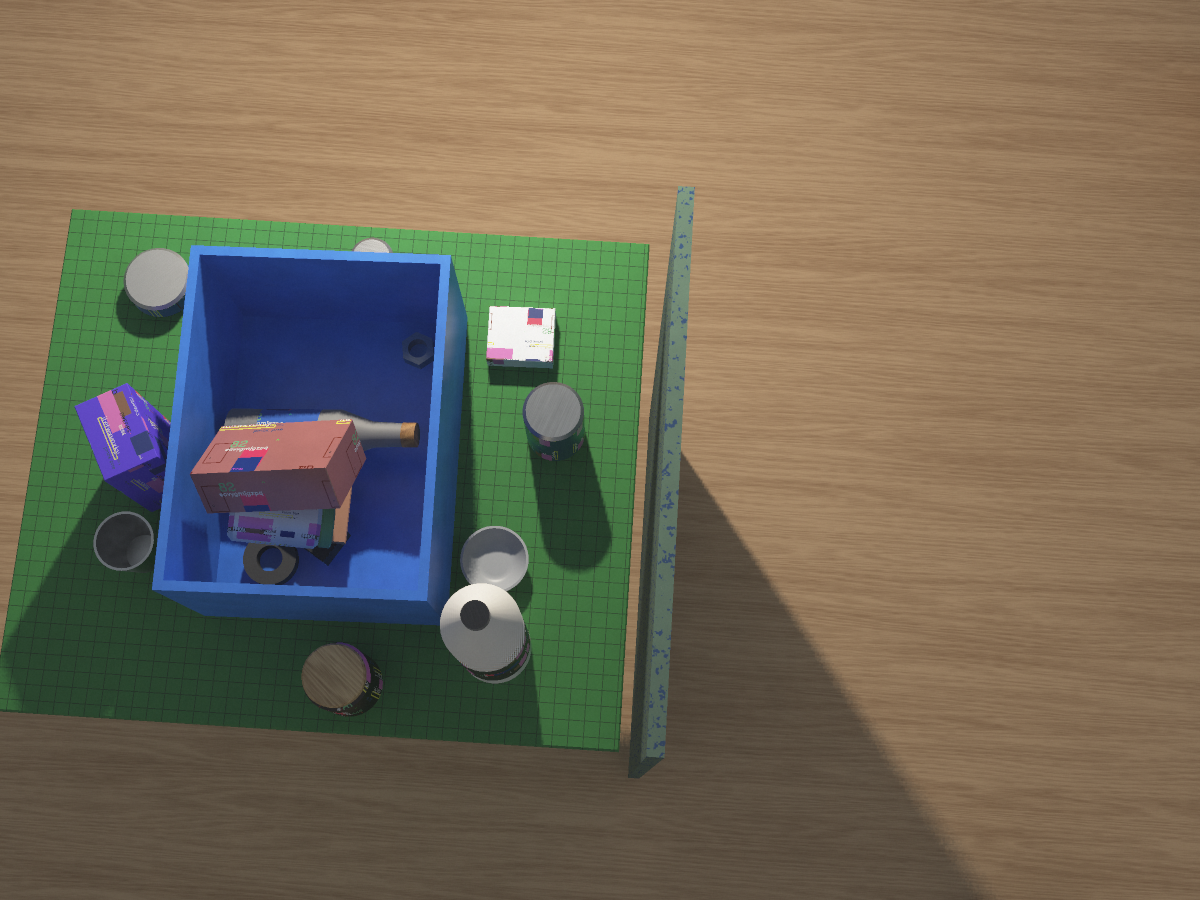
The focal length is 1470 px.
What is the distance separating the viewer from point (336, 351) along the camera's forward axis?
6.214 ft

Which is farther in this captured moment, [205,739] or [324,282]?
[205,739]

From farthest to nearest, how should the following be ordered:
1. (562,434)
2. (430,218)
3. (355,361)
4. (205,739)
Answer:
1. (430,218)
2. (205,739)
3. (355,361)
4. (562,434)

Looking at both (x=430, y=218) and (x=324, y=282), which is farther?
(x=430, y=218)

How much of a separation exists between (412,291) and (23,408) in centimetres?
137.0

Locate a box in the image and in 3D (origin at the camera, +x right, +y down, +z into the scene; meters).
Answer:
(521, 337), at (-0.100, -0.143, 1.873)

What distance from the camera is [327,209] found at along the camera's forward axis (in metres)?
2.928

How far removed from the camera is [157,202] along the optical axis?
293.2 centimetres

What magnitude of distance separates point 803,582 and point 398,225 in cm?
105.7

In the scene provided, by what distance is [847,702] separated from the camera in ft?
8.852

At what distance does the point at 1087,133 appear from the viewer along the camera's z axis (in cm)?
296.8

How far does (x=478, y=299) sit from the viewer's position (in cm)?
191.4

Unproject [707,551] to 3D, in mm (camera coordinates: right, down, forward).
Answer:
(202, 191, 2765)

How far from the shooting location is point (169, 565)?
5.335ft

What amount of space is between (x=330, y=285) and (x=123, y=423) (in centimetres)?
29.2

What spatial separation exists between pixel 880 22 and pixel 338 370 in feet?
5.422

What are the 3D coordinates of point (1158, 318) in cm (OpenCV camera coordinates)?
(109.0, -25.7, 287.4)

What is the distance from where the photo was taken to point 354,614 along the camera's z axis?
1.742 meters
